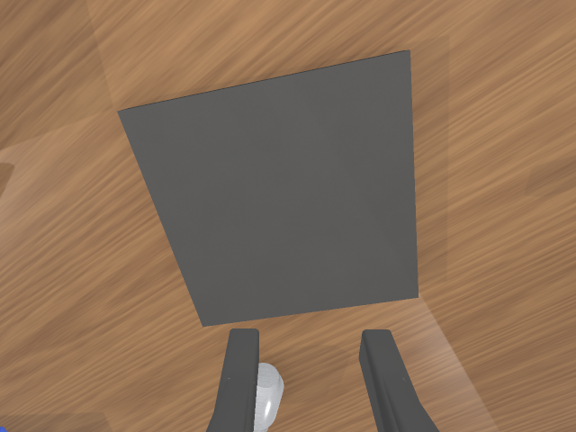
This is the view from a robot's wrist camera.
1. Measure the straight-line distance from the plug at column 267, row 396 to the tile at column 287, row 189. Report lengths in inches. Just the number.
4.3
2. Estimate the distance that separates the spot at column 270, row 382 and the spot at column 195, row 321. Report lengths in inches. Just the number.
2.0
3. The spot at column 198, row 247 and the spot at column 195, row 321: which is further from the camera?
spot at column 195, row 321
